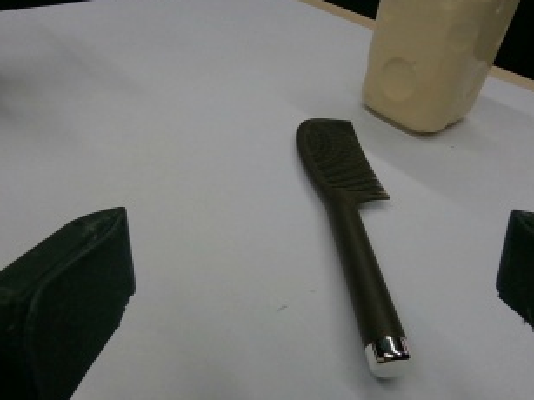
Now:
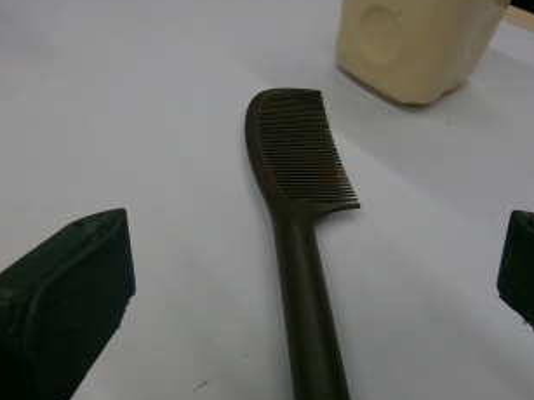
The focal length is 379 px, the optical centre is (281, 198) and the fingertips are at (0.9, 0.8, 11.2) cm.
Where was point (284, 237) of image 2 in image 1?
[337, 212]
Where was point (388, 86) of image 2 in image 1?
[405, 117]
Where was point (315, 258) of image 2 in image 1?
[362, 229]
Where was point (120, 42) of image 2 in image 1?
[191, 82]
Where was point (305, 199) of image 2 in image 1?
[349, 190]
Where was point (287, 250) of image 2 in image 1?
[339, 221]
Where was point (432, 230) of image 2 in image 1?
[445, 218]
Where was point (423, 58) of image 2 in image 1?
[432, 96]
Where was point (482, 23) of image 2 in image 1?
[474, 74]
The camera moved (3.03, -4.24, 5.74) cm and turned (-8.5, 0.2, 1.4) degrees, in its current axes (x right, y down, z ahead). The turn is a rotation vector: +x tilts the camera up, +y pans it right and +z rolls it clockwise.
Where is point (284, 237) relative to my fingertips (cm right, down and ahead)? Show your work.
Match in image 1: (337, 212)
Lens distortion: small
Corrected for the turn = (337, 212) rotated by (8.5, -0.2, -1.4) degrees = (336, 154)
Disparity in y = 154 - 237 = -83 px
Pixels from centre = 154 - 198 = -44 px
Depth = (focal length * move down - pixels from centre * move ahead) / disparity = (379 * (-4.24) - (-44) * 5.74) / (-83) = (-1606.96 - (-252.56)) / (-83) = -1354.4 / (-83) = 16.3 cm
Right of the camera = (x - centre x) * depth / focal length = (284 - 281) * 16.3 / 379 = 0.1 cm
Down from the camera = (y - centre y) * depth / focal length = (237 - 198) * 16.3 / 379 = 1.7 cm
Offset = (right, down, depth) - fingertips = (0.1, 1.7, 16.3) - (0.9, 0.8, 11.2) = (-0.8, 0.9, 5.1) cm
Between the fingers? no
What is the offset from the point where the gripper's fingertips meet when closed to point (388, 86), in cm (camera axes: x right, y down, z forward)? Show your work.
Match in image 1: (405, 117)
Lens distortion: small
Corrected for the turn = (405, 117) rotated by (8.5, -0.2, -1.4) degrees = (406, 53)
Disparity in y = 53 - 86 = -33 px
Pixels from centre = 53 - 198 = -145 px
Depth = (focal length * move down - pixels from centre * move ahead) / disparity = (379 * (-4.24) - (-145) * 5.74) / (-33) = (-1606.96 - (-832.3)) / (-33) = -774.66 / (-33) = 23.5 cm
Right of the camera = (x - centre x) * depth / focal length = (388 - 281) * 23.5 / 379 = 6.6 cm
Down from the camera = (y - centre y) * depth / focal length = (86 - 198) * 23.5 / 379 = -6.9 cm
Offset = (right, down, depth) - fingertips = (6.6, -6.9, 23.5) - (0.9, 0.8, 11.2) = (5.7, -7.7, 12.3) cm
Between the fingers? no
